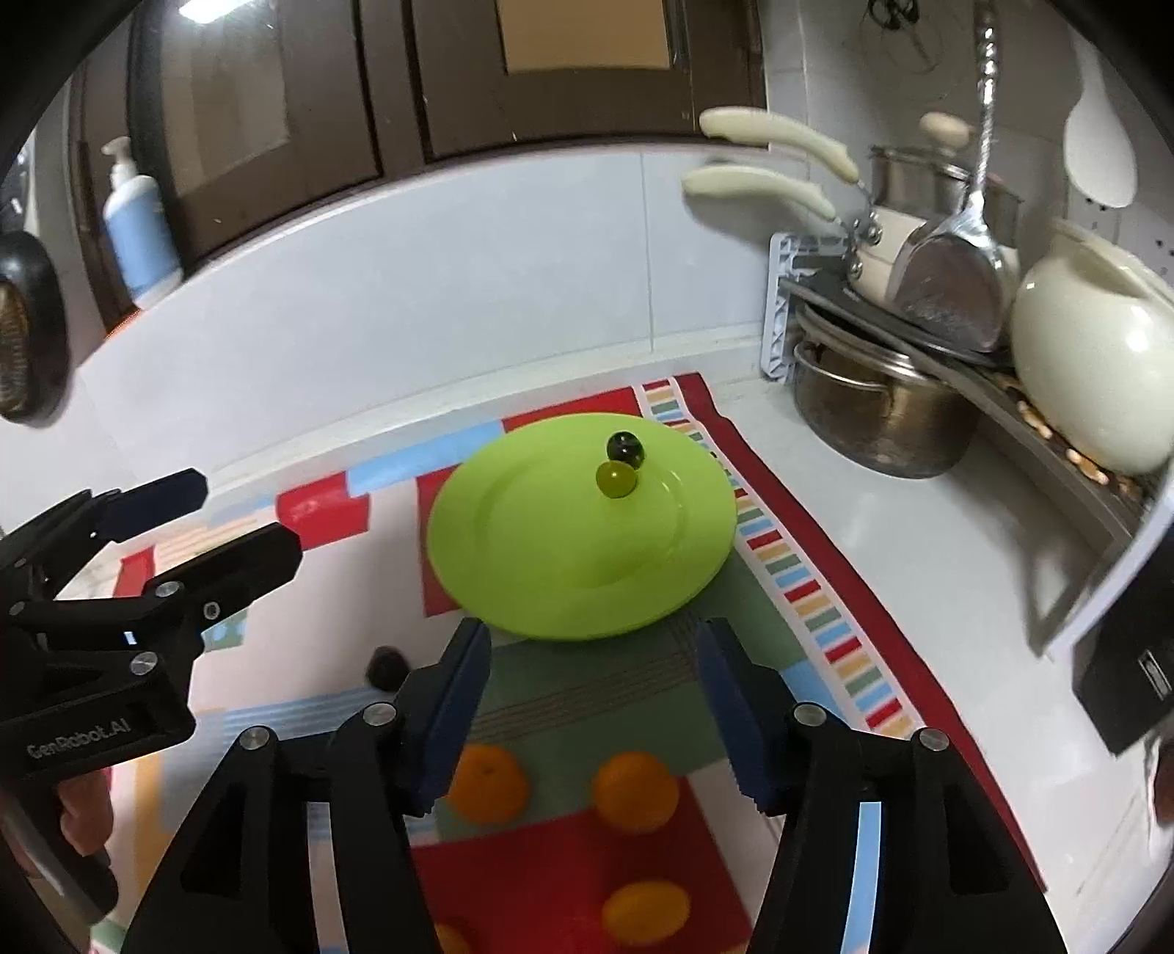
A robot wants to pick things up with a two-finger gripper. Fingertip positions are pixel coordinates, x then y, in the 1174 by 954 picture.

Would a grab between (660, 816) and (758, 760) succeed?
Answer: No

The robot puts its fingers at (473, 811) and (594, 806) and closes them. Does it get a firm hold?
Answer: No

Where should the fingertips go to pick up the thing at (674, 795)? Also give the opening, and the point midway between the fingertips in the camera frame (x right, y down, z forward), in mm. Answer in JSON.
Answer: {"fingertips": [[573, 802], [698, 792]], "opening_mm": 61, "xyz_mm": [21, 143, 185]}

